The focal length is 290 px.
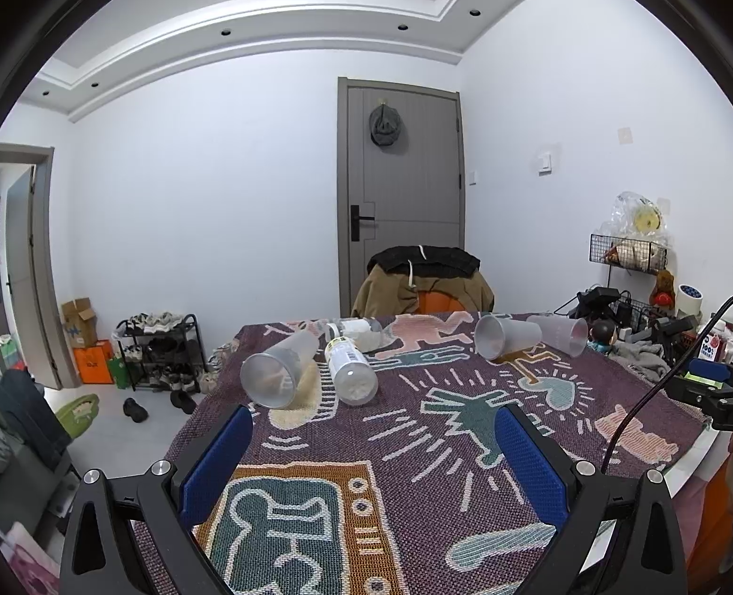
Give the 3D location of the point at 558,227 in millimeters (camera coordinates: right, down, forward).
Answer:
(853, -332, 1068)

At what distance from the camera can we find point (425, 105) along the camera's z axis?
1715 mm

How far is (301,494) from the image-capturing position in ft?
0.781

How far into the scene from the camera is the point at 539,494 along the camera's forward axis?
6.2 centimetres

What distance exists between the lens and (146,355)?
1571mm

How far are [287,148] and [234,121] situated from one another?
1.468ft

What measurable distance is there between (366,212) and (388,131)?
562 millimetres

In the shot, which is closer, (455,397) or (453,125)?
(455,397)

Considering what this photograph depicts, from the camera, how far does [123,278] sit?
1602mm

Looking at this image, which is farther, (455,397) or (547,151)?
(547,151)

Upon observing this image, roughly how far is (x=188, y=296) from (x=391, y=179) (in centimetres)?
158.8

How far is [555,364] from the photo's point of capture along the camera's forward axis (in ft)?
1.612

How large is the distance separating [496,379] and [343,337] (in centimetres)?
27.9

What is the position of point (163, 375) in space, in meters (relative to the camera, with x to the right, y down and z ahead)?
(-1.407, 0.505, 1.599)

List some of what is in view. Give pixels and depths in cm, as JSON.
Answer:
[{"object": "shoe rack", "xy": [157, 351], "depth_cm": 157.6}]

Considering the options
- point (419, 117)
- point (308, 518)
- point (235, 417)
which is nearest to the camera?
point (235, 417)

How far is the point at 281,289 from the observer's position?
1861mm

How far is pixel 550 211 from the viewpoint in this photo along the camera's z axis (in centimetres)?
110.8
